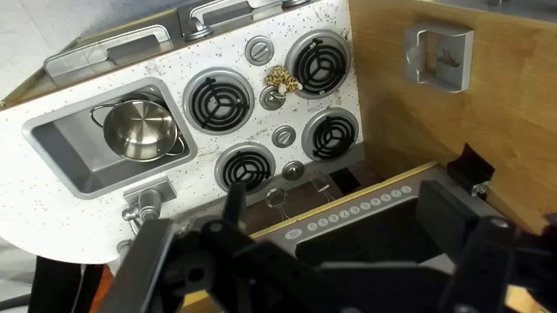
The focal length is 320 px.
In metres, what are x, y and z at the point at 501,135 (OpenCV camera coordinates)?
(0.258, -0.024, 0.368)

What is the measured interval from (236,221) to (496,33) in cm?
34.9

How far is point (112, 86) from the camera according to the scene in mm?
534

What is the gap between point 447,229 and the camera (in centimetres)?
13.2

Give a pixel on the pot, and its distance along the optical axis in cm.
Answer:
(139, 130), 59.6 cm

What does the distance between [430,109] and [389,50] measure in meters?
0.119

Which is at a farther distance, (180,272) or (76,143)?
(76,143)

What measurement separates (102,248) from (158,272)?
0.721 meters

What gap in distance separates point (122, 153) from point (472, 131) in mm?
572

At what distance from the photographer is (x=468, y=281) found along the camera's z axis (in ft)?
0.276

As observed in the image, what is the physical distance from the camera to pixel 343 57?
604 mm

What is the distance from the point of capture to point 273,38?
0.570m

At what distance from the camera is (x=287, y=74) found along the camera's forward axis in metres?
0.601

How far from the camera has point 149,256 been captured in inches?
3.78

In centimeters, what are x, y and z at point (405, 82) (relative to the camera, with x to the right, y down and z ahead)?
(20.2, -11.8, 50.5)

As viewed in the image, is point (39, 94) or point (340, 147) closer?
point (39, 94)

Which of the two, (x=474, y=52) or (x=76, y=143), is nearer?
(x=474, y=52)

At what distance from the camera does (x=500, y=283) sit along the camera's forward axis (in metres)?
0.084
